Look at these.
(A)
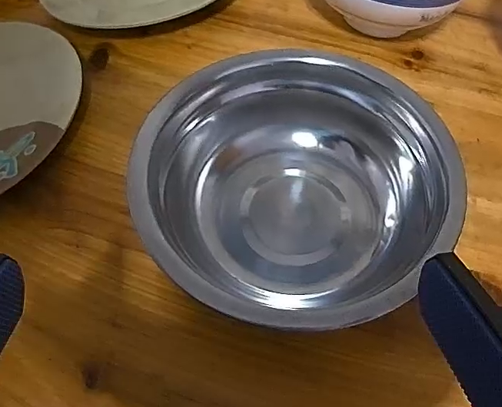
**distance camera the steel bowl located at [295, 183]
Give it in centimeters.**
Approximately 21.4 centimeters.

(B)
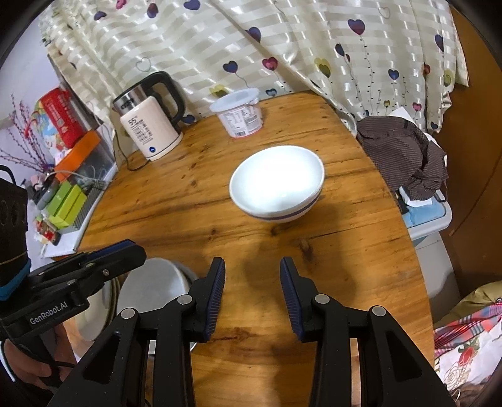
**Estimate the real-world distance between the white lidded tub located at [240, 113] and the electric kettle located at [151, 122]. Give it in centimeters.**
Approximately 27.5 centimeters.

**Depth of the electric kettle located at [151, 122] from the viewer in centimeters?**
Approximately 44.6 centimeters.

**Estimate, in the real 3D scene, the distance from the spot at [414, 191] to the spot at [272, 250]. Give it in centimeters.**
Approximately 55.0 centimeters.

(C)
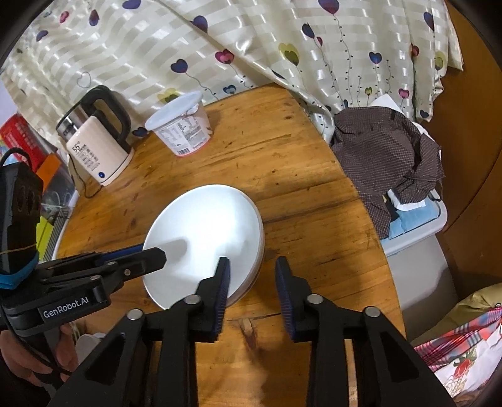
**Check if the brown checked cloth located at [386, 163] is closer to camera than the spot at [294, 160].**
No.

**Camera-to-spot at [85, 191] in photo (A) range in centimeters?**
Approximately 21.7 centimeters.

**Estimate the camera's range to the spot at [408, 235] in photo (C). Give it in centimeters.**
Approximately 41.7 centimeters.

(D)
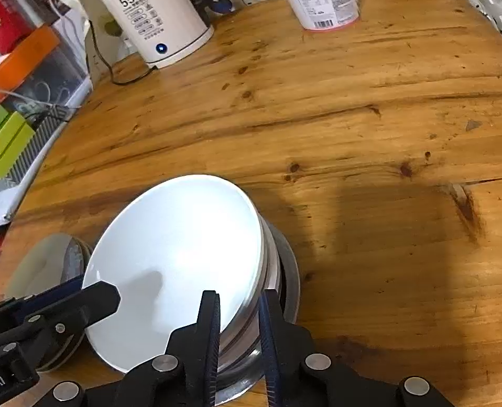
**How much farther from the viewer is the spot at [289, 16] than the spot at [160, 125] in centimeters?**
Approximately 6.3 centimeters.

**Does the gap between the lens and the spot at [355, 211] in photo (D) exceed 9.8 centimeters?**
Yes.

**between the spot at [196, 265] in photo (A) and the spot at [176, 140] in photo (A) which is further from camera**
The spot at [176, 140] in photo (A).

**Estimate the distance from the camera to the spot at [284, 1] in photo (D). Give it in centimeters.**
Approximately 51.9 centimeters.

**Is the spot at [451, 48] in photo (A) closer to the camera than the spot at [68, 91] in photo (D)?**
Yes.

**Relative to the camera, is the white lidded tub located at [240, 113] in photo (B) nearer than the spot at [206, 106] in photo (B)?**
Yes.

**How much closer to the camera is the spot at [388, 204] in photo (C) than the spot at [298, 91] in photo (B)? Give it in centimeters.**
8.1 centimeters.

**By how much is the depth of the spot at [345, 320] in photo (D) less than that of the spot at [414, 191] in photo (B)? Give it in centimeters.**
27.2 centimeters.

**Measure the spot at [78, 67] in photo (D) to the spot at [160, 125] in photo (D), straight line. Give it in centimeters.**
Approximately 59.6 centimeters.

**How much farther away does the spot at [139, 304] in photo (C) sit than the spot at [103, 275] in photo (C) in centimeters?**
Approximately 10.1 centimeters.

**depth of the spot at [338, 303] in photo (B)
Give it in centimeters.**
Approximately 7.2 centimeters.

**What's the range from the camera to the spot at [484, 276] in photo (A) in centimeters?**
Approximately 19.1 centimeters.

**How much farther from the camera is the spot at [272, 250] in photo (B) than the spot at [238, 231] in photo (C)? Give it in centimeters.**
7.0 centimeters.

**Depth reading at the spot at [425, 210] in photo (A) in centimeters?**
Approximately 18.1 centimeters.

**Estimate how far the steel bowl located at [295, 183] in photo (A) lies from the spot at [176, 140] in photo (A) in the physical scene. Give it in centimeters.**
Approximately 5.8 centimeters.

